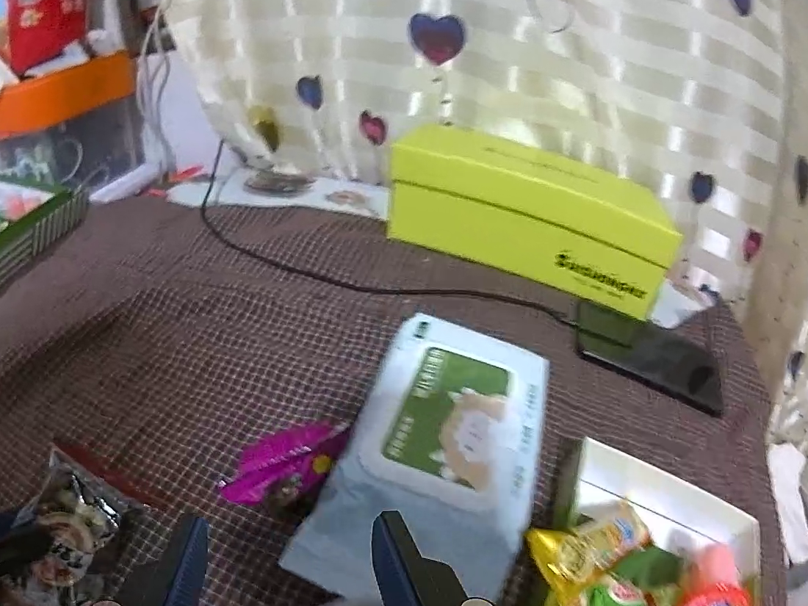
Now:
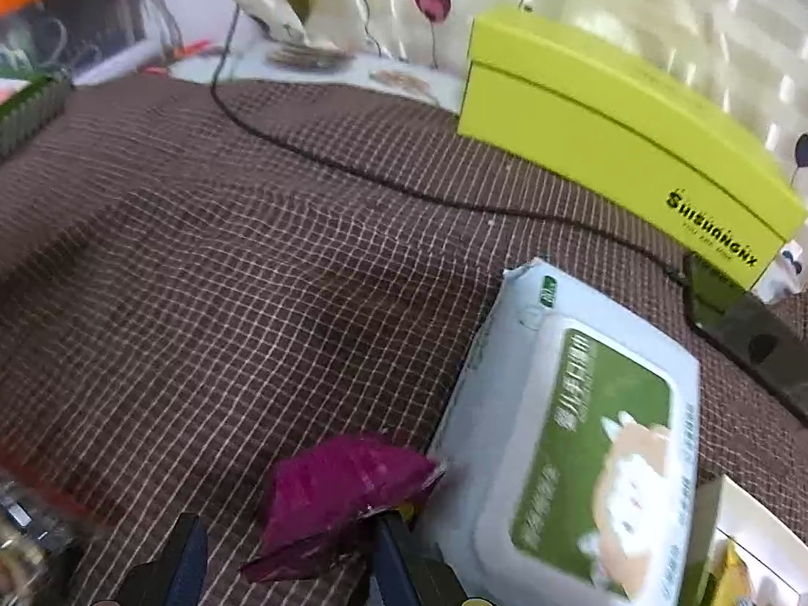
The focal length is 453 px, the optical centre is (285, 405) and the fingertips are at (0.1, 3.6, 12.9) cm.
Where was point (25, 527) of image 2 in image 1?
[93, 501]
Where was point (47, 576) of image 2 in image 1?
[107, 539]
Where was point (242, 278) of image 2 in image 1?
[225, 348]
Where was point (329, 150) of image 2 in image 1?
[287, 259]
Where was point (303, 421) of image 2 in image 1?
[267, 434]
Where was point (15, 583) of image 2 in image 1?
[82, 542]
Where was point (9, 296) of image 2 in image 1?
[53, 358]
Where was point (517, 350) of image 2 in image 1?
[394, 365]
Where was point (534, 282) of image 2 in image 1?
[411, 325]
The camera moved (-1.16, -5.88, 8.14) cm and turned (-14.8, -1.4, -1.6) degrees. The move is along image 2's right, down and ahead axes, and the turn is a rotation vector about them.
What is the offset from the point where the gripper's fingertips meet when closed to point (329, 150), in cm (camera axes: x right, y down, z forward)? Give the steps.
Same point in image 1: (287, 259)
Lens distortion: too large to triangulate
Depth by eye ~ 25.0 cm
Right of the camera ~ 2.7 cm
Down from the camera ~ -15.9 cm
Offset = (right, down, depth) - fingertips = (2.7, -15.9, 25.0) - (0.1, 3.6, 12.9) = (2.6, -19.5, 12.1) cm
Between the fingers? no
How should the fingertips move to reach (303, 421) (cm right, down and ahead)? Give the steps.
Same point in image 1: (267, 434)
Lens distortion: small
Corrected for the turn = (267, 434) rotated by (14.8, 1.4, 1.6) degrees = (279, 315)
Parallax in y = 315 - 421 = -106 px
Pixels from centre = 315 - 405 = -90 px
Depth = (focal length * move down - pixels from centre * move ahead) / parallax = (453 * (-5.88) - (-90) * 8.14) / (-106) = (-2663.64 - (-732.6)) / (-106) = -1931.04 / (-106) = 18.2 cm
Right of the camera = (x - centre x) * depth / focal length = (303 - 285) * 18.2 / 453 = 0.7 cm
Down from the camera = (y - centre y) * depth / focal length = (421 - 405) * 18.2 / 453 = 0.6 cm
Offset = (right, down, depth) - fingertips = (0.7, 0.6, 18.2) - (0.1, 3.6, 12.9) = (0.6, -3.0, 5.3) cm
Between the fingers? no
